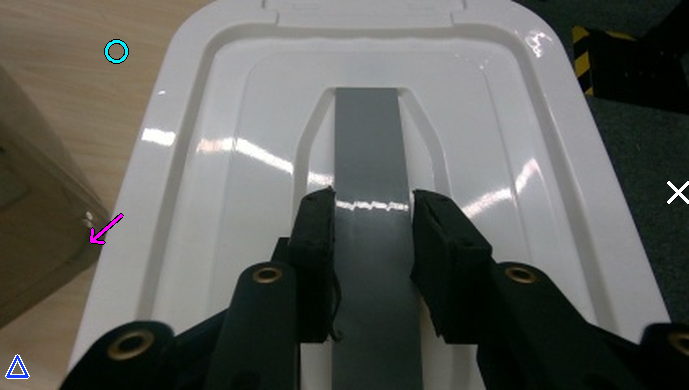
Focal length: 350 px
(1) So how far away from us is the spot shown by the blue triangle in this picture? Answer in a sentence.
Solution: The depth is 191 millimetres.
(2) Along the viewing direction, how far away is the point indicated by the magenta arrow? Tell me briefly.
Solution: Looks like 209 millimetres.
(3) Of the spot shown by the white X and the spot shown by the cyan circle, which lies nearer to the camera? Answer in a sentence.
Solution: It looks like the spot shown by the cyan circle is nearer.
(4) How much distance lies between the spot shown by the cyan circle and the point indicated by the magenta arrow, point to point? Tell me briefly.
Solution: About 186 millimetres.
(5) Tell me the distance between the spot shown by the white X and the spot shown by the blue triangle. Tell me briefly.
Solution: Roughly 1412 millimetres in a straight line.
